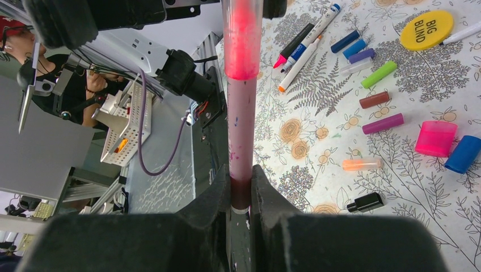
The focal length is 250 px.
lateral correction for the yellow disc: Right.
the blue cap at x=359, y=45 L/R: Right.
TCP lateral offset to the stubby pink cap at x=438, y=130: 7.1 in right.
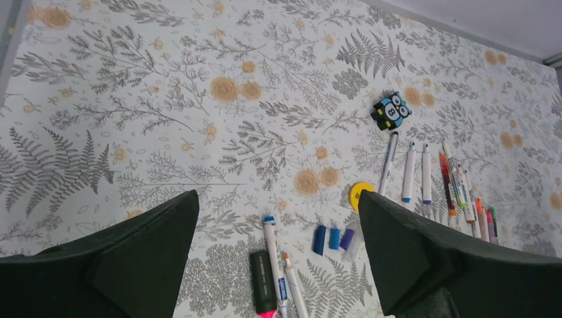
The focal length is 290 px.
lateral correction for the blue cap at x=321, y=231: Right.
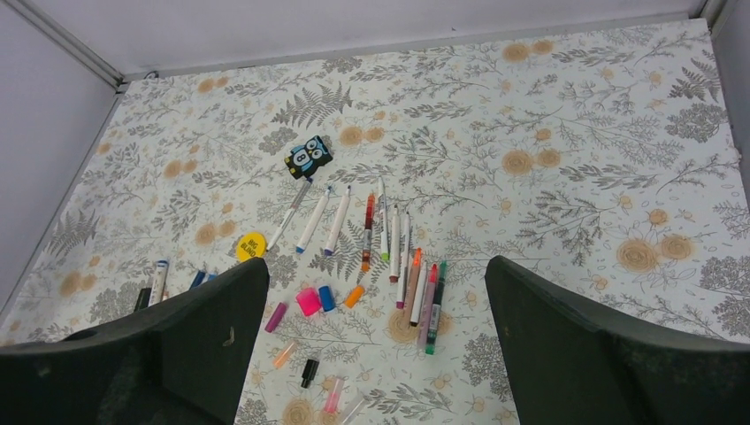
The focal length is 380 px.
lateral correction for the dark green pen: Right.
